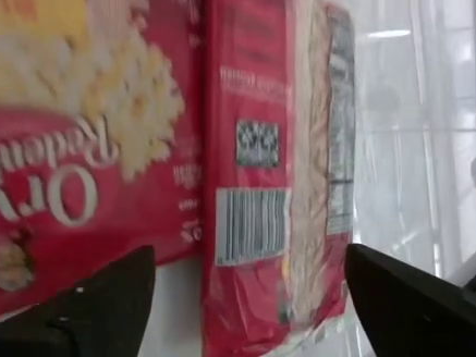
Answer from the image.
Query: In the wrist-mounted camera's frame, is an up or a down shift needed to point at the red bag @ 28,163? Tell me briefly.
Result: Go up to aim at the red bag @ 28,163.
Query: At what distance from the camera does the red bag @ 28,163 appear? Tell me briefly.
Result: Roughly 8.7 cm from the viewpoint.
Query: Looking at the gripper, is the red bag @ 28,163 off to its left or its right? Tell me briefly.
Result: Confirmed: left.
